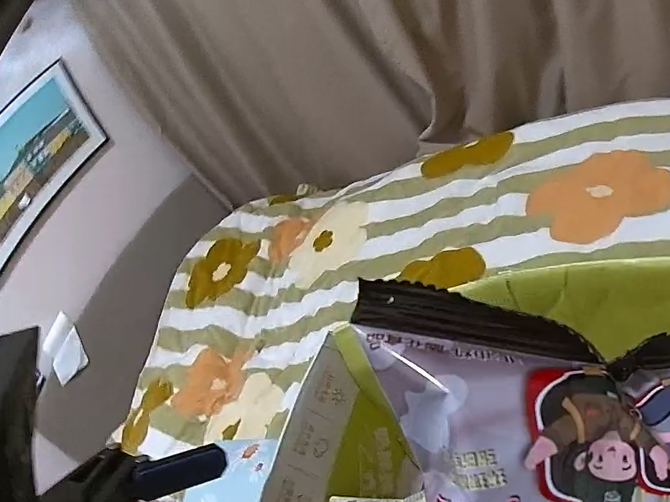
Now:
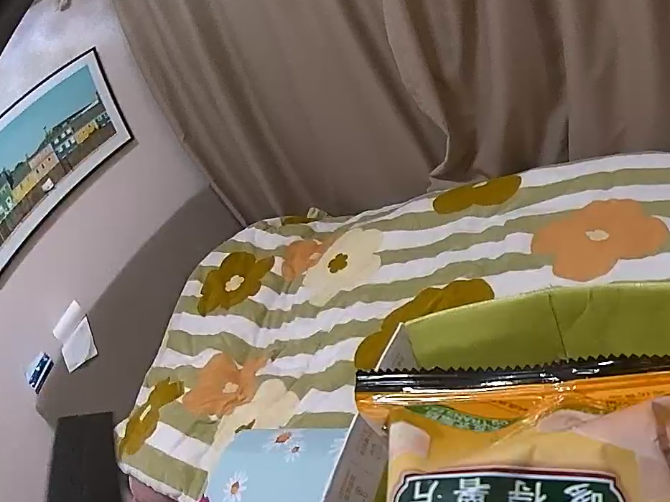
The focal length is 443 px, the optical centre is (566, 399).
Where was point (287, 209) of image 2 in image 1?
[275, 189]
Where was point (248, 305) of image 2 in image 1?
[235, 294]
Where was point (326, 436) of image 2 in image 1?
hidden
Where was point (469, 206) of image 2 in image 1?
[459, 169]
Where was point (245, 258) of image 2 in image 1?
[232, 244]
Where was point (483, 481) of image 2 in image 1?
moved
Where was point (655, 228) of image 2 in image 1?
[665, 181]
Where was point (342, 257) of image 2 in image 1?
[327, 234]
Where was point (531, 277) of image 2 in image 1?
[527, 243]
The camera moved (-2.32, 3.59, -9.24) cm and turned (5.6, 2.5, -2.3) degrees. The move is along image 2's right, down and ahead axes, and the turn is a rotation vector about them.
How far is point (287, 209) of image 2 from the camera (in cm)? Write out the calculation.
In image 1: (275, 189)
Lens distortion: too large to triangulate
Depth by eye: about 139.1 cm
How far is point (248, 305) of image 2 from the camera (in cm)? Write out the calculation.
In image 1: (235, 294)
Lens distortion: too large to triangulate
Depth by eye: about 103.4 cm
